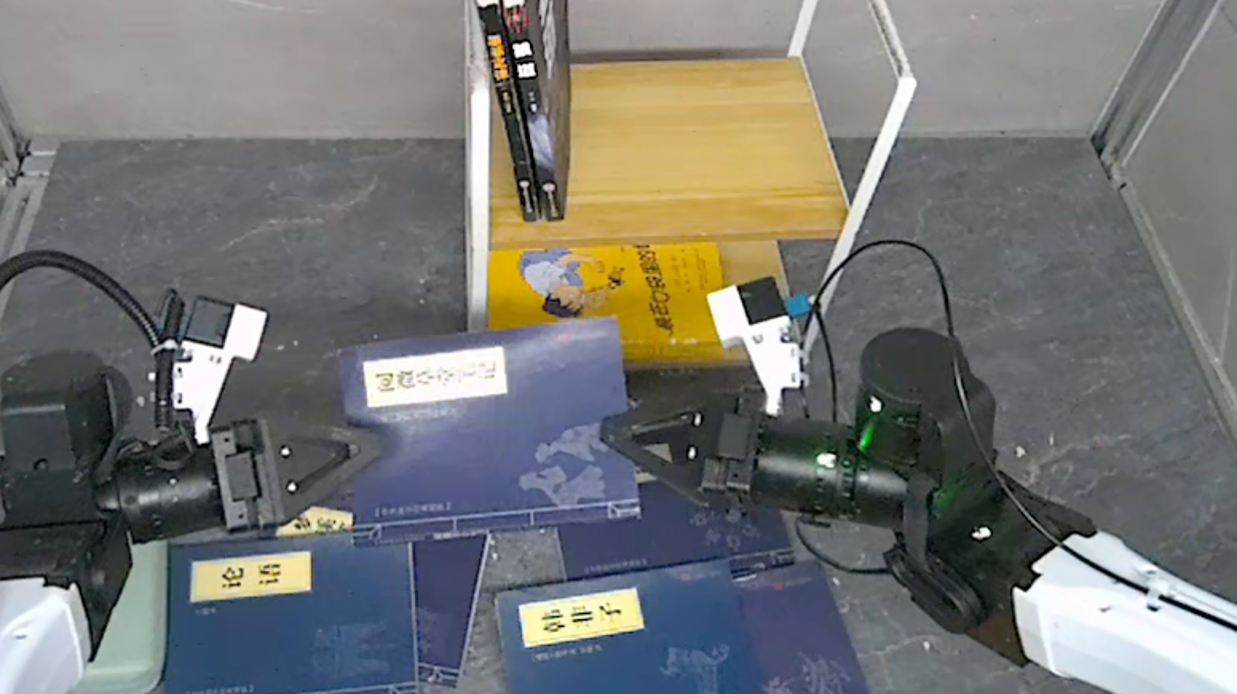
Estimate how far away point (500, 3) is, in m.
0.736
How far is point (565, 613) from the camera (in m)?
0.876
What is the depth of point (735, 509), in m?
0.708
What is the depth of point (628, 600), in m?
0.889
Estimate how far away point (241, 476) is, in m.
0.685
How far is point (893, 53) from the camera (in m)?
0.794
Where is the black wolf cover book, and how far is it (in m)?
(556, 142), 0.834 m
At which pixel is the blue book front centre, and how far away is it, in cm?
(616, 682), 86.6 cm
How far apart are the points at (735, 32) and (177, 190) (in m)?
0.588
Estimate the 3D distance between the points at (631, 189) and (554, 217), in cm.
7.5
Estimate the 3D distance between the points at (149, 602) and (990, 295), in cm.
80.1
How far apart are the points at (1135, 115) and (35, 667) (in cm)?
116.0
